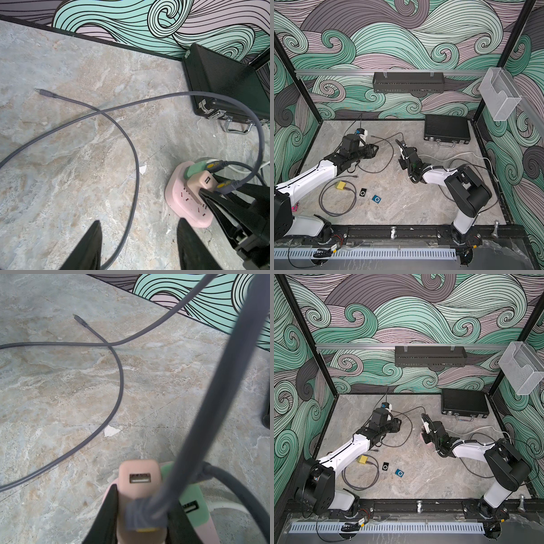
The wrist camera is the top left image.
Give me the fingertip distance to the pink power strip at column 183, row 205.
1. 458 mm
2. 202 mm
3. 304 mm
2. 202 mm
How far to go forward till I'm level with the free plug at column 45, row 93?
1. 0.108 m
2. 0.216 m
2. 0.216 m
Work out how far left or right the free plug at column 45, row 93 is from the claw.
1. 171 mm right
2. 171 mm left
2. 171 mm left
